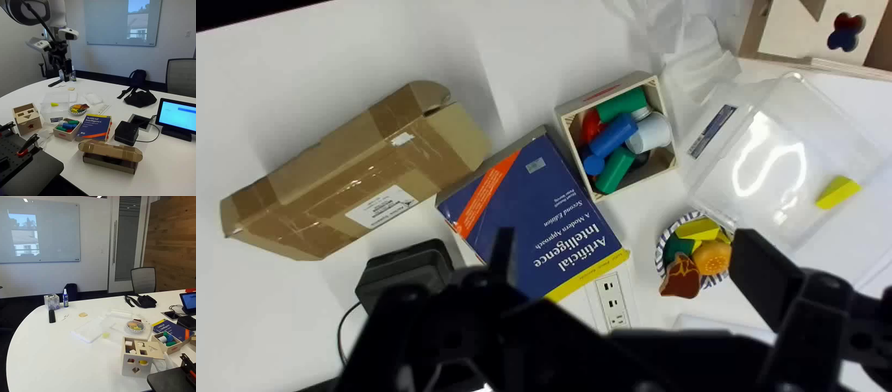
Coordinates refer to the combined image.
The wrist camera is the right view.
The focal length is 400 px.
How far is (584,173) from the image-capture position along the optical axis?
20.62 inches

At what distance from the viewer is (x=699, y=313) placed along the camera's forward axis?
72.4 centimetres

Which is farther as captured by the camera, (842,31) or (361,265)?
(361,265)

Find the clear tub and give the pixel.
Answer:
[767,158]

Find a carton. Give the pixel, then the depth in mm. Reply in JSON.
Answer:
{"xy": [360, 168], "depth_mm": 445}

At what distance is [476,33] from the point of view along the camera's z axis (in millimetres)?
504

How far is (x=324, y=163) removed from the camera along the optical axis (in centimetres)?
45.0

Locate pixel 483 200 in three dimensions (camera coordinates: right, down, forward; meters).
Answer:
(-0.086, 0.003, 0.538)

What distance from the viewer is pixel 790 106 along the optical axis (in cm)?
59.4

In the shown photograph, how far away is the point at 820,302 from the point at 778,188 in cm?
62.2

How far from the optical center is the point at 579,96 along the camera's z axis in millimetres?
551

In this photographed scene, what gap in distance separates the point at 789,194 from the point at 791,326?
0.66 m

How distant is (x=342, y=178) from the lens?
0.45m

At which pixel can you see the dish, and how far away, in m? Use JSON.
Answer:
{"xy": [659, 253], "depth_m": 0.616}

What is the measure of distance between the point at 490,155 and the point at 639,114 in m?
0.21

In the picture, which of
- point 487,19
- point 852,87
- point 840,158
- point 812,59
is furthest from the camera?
point 840,158

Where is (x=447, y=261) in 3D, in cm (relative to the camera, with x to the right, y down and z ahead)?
(-14.8, 9.6, 59.8)

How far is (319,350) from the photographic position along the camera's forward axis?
2.162ft

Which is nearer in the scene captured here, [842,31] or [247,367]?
[842,31]

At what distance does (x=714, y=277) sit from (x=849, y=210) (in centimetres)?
26.0

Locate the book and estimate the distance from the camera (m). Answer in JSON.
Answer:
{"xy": [544, 212], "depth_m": 0.552}
